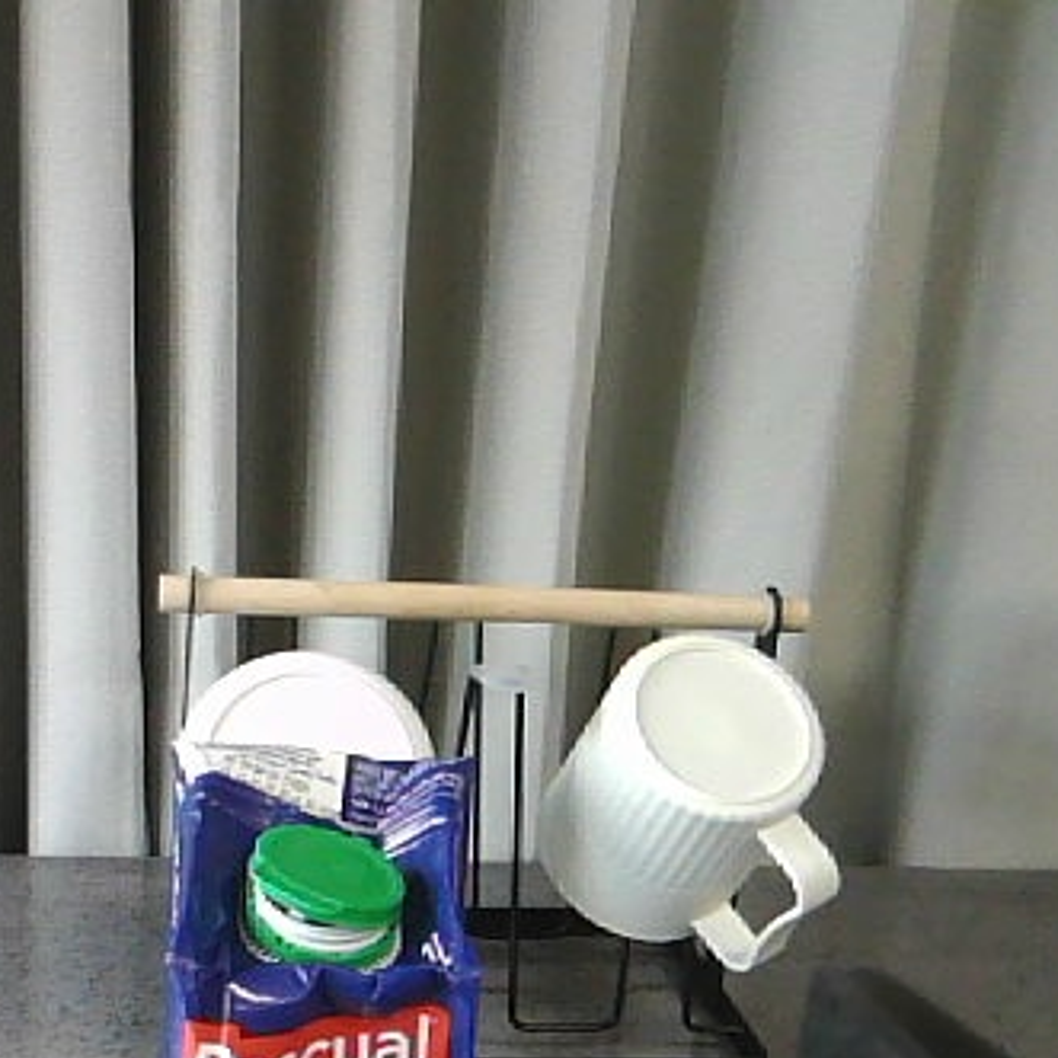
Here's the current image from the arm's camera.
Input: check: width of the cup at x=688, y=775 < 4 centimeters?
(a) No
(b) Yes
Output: (a) No
